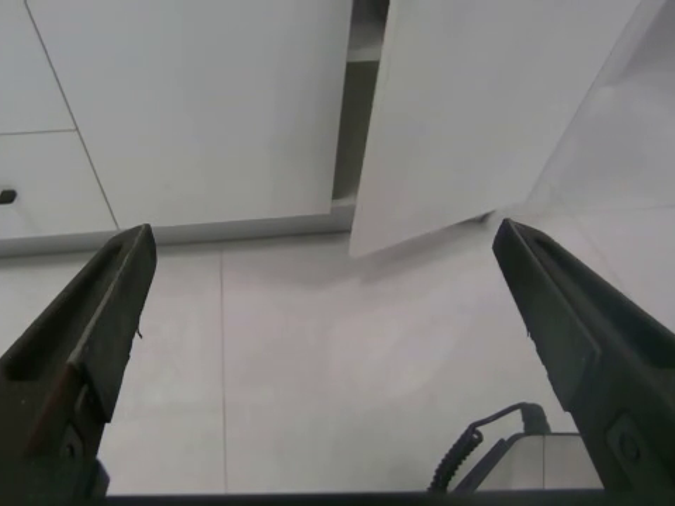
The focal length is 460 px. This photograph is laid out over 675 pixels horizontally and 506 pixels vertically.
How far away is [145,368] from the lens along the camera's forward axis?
755 millimetres

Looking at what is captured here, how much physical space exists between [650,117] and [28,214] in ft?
5.533

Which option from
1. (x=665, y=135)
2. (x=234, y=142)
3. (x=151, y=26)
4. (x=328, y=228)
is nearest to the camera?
(x=151, y=26)

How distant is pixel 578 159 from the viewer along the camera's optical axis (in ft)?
4.284

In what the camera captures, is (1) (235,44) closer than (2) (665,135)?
Yes

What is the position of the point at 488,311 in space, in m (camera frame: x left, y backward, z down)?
(-0.288, -0.920, 0.114)

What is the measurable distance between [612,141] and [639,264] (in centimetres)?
47.6

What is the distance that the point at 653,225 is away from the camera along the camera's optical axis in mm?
1170

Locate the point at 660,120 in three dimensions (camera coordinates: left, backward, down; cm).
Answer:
(-96.9, -148.3, -40.1)

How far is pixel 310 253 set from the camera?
953 mm

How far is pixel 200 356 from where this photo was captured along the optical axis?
78.2 cm

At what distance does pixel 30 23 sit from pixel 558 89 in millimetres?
747

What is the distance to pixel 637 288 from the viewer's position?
3.373ft

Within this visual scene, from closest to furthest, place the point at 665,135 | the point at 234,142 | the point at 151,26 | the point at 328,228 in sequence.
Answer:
1. the point at 151,26
2. the point at 234,142
3. the point at 328,228
4. the point at 665,135

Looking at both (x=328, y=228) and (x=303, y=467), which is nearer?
(x=303, y=467)

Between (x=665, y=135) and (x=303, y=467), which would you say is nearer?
(x=303, y=467)

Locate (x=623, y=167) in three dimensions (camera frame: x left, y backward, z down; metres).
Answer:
(-0.762, -1.308, -0.227)

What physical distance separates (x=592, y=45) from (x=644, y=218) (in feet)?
2.093

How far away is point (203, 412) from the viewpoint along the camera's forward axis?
2.367ft

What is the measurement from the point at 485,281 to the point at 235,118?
592 mm

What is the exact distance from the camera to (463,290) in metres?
0.946

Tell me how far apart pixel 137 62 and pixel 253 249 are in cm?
44.2

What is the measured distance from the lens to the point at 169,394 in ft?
2.404
